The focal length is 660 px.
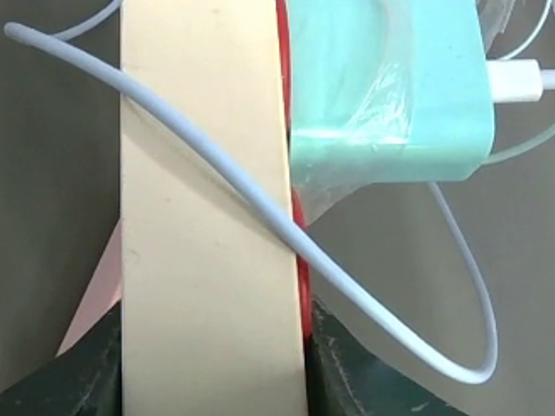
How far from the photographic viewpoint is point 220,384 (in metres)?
0.101

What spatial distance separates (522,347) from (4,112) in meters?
0.307

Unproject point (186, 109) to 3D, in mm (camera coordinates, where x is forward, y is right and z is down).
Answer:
(113, -16, -17)

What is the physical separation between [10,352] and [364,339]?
158 mm

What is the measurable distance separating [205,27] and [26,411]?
2.83 inches

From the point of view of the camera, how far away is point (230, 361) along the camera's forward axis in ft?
0.335

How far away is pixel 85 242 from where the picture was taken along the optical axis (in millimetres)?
220

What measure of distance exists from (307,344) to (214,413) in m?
0.025

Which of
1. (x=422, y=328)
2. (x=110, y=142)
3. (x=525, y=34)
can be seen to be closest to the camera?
(x=110, y=142)

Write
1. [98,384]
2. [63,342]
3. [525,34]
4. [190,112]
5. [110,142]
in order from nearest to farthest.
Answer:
1. [98,384]
2. [190,112]
3. [63,342]
4. [110,142]
5. [525,34]

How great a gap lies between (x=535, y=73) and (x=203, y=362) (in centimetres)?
10.4

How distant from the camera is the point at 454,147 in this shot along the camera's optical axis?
13.9 cm

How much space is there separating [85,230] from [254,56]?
0.408ft

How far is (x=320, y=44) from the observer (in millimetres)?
138

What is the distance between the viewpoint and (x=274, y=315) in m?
0.105

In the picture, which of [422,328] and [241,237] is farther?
[422,328]

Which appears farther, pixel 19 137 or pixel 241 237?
pixel 19 137

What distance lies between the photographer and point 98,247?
0.731 ft

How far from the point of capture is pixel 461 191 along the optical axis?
37.4 centimetres

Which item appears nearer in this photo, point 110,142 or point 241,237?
point 241,237

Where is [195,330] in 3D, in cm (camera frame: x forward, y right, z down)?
(10.2, -1.3, 1.9)

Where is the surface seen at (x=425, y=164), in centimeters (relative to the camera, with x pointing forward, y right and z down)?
(14.1, 3.0, -0.9)

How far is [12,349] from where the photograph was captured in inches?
7.74
